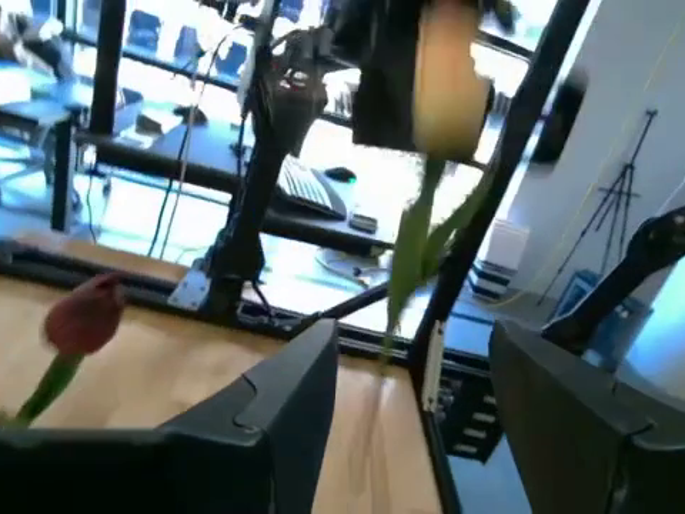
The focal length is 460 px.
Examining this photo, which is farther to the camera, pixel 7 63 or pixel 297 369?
pixel 7 63

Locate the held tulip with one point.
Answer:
(448, 86)

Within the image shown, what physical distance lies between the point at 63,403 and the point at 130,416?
77 mm

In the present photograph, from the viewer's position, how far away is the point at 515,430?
0.088 meters

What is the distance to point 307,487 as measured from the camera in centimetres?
8.1

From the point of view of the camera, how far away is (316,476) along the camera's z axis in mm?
89

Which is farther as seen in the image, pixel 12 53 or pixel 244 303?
pixel 12 53

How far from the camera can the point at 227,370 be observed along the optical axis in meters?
0.716

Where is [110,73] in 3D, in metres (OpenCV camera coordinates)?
(-0.493, -0.392, 1.019)

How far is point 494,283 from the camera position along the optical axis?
3727 millimetres

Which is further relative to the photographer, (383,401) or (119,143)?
(119,143)

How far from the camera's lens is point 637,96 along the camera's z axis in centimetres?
310.3

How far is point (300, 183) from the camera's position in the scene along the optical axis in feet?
4.516

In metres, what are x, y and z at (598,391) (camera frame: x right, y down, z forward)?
(0.040, 0.021, 0.069)

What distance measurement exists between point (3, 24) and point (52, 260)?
7.127 feet

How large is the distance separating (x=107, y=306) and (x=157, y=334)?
53.1cm

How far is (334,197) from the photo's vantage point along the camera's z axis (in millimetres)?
1396

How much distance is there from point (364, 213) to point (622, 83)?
277.2cm
